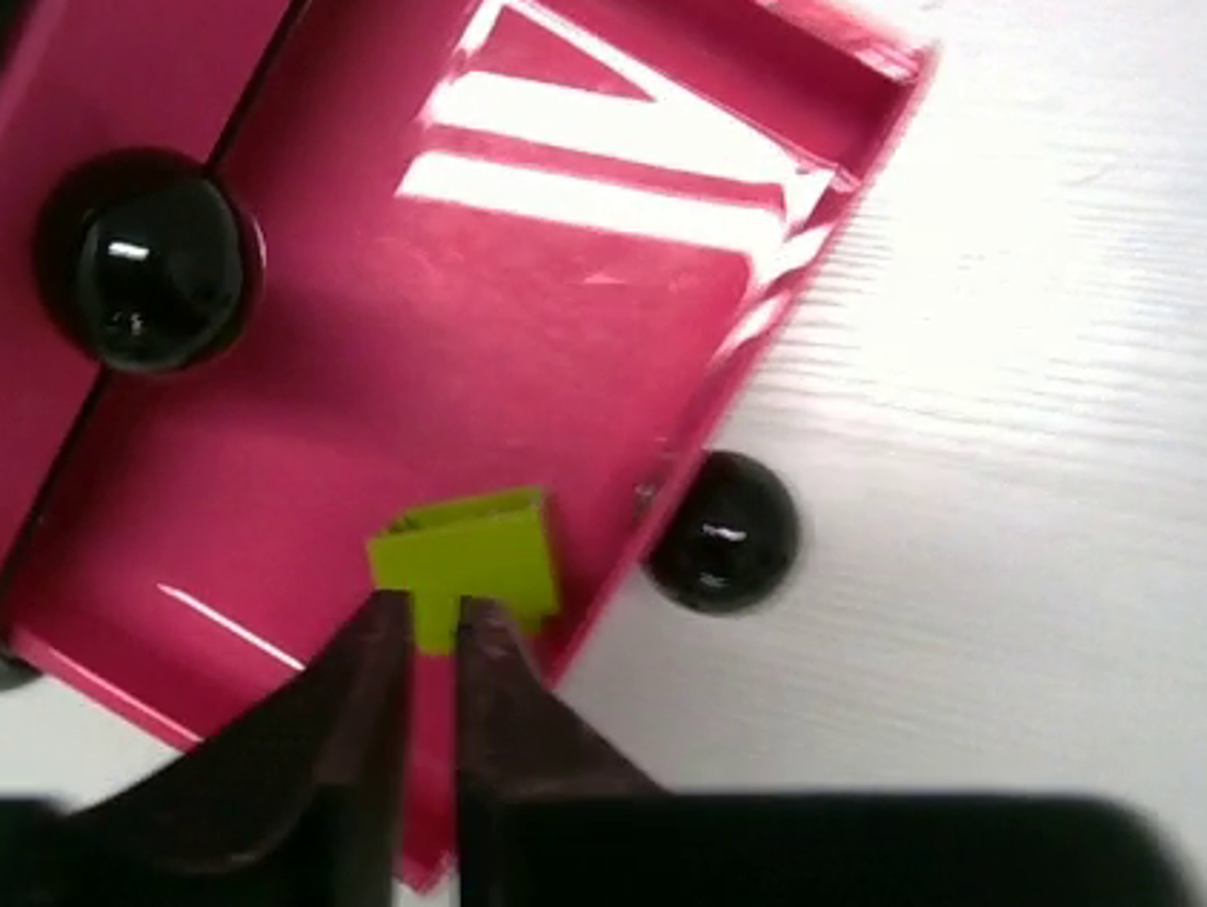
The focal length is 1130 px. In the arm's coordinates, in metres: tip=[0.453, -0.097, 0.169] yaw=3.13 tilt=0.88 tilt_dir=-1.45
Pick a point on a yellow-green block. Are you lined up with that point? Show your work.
Yellow-green block: pixel (473, 547)
Going straight down, the gripper lands at: (433, 620)
Error right in the image ≈ -0.004 m
Error up in the image ≈ 0.006 m
Image right, in the arm's axes = (cos(yaw), sin(yaw)) = (cos(3.13), sin(3.13)) = (-1.000, 0.012)
Image up, in the arm's axes = (-sin(yaw), cos(yaw)) = (-0.012, -1.000)
Move = error right * image right + error up * image up = -0.004 * (-1.000, 0.012) + 0.006 * (-0.012, -1.000) = (0.004, -0.006) m
Target = tip + move = (0.453, -0.097) + (0.004, -0.006) = (0.457, -0.103) m
Distance to move = sqrt(0.004^2 + (-0.006)^2) = 0.007 m
Lined up (within 0.02 m)? 0.007 < 0.02, so yes
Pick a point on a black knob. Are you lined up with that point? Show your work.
Black knob: pixel (727, 547)
Going straight down, the gripper lands at: (433, 620)
Error right in the image ≈ 0.041 m
Error up in the image ≈ 0.006 m
Image right, in the arm's axes = (cos(yaw), sin(yaw)) = (cos(3.13), sin(3.13)) = (-1.000, 0.012)
Image up, in the arm's axes = (-sin(yaw), cos(yaw)) = (-0.012, -1.000)
Move = error right * image right + error up * image up = 0.041 * (-1.000, 0.012) + 0.006 * (-0.012, -1.000) = (-0.041, -0.006) m
Target = tip + move = (0.453, -0.097) + (-0.041, -0.006) = (0.412, -0.103) m
Distance to move = sqrt((-0.041)^2 + (-0.006)^2) = 0.041 m
Lined up (within 0.02 m)? 0.041 >= 0.02, so no
